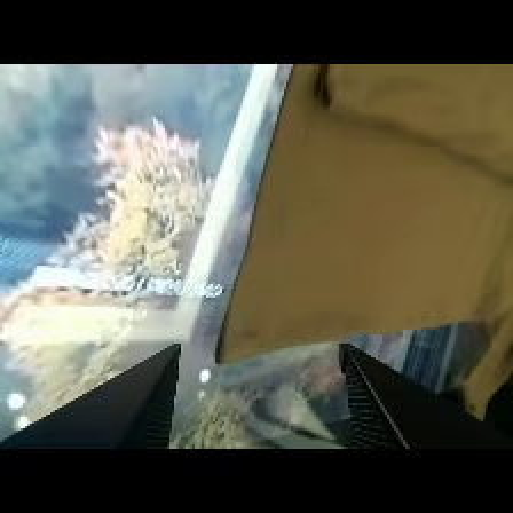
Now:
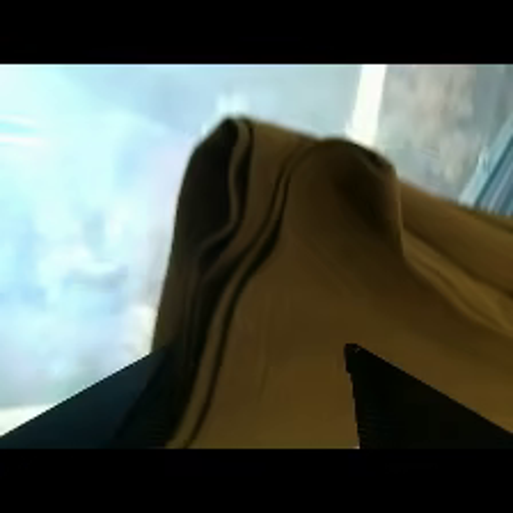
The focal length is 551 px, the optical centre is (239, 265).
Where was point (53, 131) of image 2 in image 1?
out of view
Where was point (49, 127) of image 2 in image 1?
out of view
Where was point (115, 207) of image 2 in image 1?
out of view
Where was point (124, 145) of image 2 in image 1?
out of view
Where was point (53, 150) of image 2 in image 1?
out of view
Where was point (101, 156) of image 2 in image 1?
out of view
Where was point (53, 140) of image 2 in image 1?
out of view
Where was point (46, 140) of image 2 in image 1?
out of view
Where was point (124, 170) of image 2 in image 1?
out of view
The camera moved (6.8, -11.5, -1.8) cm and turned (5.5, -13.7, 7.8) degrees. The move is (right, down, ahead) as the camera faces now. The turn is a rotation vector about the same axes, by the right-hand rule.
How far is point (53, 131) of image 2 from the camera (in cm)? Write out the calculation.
Same point in image 1: out of view, so can't triangulate
Depth: about 17.4 cm
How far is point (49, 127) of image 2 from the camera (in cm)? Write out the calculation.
Same point in image 1: out of view, so can't triangulate
Depth: about 17.3 cm
